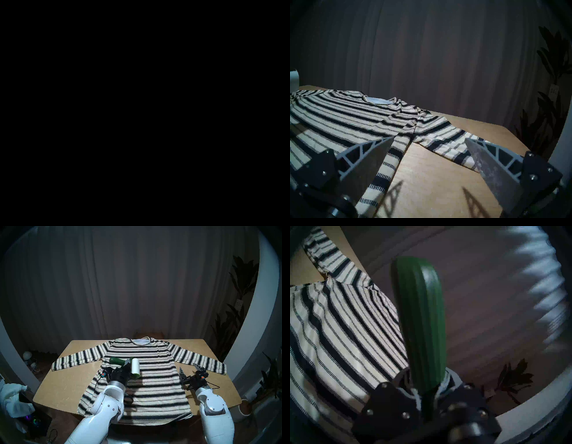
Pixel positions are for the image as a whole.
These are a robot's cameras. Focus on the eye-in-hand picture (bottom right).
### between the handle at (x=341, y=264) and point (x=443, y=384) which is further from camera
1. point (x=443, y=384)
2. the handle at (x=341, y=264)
2.

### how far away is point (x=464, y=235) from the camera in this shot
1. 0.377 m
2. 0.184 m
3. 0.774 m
3.

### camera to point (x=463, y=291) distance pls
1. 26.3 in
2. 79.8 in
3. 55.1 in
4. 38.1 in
4.

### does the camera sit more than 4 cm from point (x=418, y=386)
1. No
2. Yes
2.

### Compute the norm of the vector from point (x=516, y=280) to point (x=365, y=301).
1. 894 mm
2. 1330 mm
2.

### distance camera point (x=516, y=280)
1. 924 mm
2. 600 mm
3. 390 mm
1.

